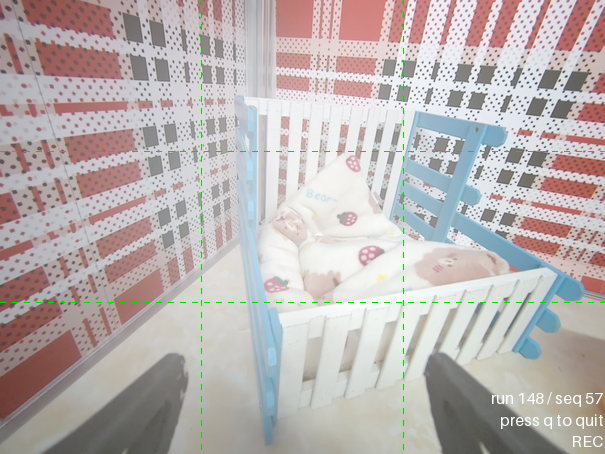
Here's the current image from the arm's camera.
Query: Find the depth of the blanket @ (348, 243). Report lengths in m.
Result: 0.325 m
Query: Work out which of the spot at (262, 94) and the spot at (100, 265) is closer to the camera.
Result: the spot at (100, 265)
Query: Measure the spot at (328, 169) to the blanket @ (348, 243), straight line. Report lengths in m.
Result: 0.122 m
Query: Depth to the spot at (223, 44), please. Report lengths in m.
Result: 0.385 m
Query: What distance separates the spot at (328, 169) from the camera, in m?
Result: 0.389 m
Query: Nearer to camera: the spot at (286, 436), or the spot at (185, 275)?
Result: the spot at (286, 436)
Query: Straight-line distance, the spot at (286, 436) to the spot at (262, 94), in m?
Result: 0.463 m
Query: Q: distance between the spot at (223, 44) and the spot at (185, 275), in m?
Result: 0.345 m
